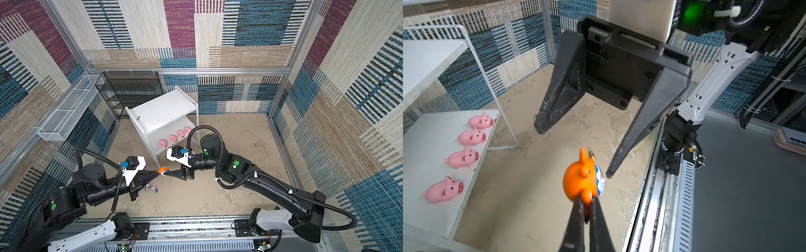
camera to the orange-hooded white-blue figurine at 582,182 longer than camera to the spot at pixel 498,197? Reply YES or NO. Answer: NO
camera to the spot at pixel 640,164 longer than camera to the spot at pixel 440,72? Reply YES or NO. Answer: YES
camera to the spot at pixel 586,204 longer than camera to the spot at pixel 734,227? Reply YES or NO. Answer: NO
